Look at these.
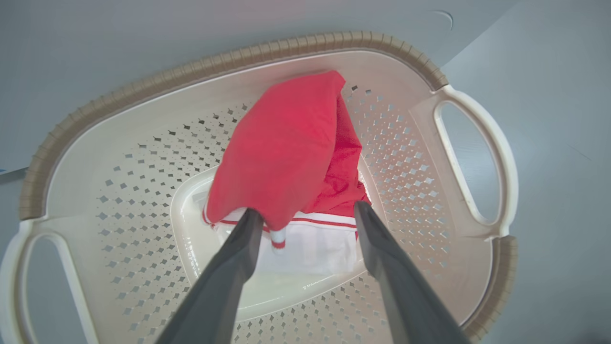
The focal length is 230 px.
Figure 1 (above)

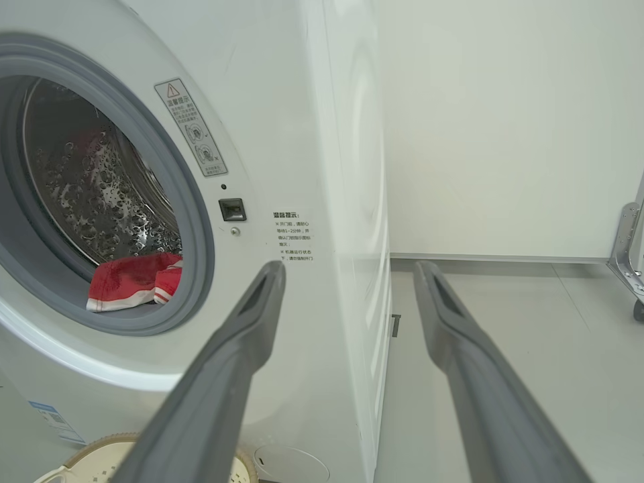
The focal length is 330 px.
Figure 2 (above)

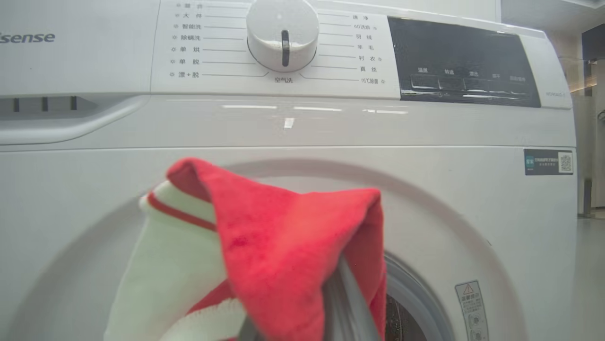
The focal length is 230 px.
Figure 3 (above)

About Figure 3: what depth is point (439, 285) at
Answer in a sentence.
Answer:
The camera is 20.7 cm from point (439, 285).
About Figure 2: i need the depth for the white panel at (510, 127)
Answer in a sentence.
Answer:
That's 76.9 cm.
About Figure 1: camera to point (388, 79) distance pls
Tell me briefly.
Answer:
15.7 cm, roughly.
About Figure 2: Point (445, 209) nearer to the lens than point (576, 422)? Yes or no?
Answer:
No.
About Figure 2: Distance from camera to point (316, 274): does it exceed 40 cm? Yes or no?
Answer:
No.
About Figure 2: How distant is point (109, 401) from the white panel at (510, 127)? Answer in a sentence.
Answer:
I get 96.2 cm.
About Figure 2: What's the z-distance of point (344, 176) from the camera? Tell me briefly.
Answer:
Maybe 30.5 cm.
